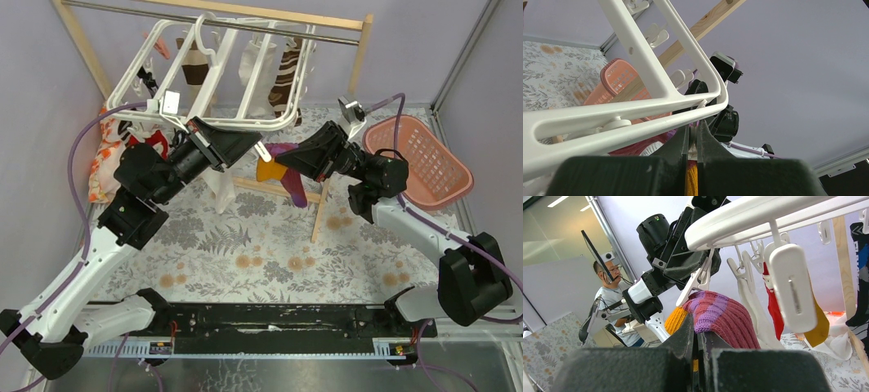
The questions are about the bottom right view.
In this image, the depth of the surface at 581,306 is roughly 86.3 inches.
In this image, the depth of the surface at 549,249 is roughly 104.9 inches.
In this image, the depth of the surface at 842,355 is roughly 20.8 inches.
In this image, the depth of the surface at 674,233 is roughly 9.5 inches.
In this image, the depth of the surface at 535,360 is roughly 64.0 inches.
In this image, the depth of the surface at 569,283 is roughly 84.4 inches.
